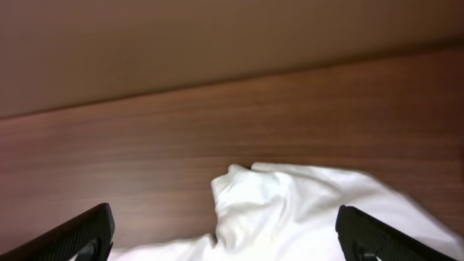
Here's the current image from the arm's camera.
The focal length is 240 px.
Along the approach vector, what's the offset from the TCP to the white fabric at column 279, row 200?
~11.7 cm.
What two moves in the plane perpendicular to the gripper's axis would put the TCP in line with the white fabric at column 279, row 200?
Right by 5.0 cm, down by 9.4 cm.
